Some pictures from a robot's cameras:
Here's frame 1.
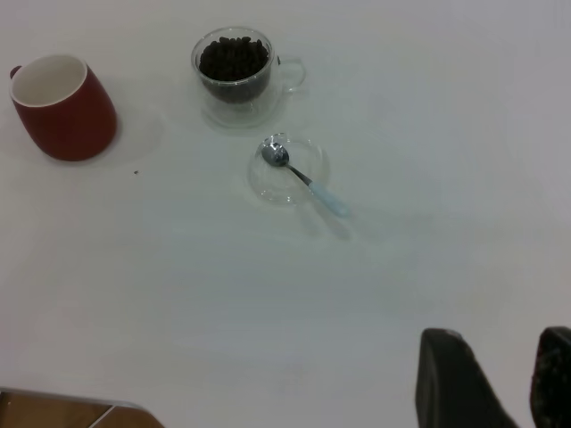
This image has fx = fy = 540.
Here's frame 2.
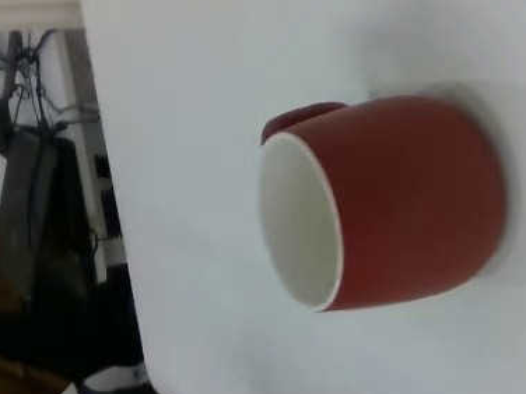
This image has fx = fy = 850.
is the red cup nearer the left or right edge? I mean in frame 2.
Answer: right
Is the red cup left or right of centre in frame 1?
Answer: left
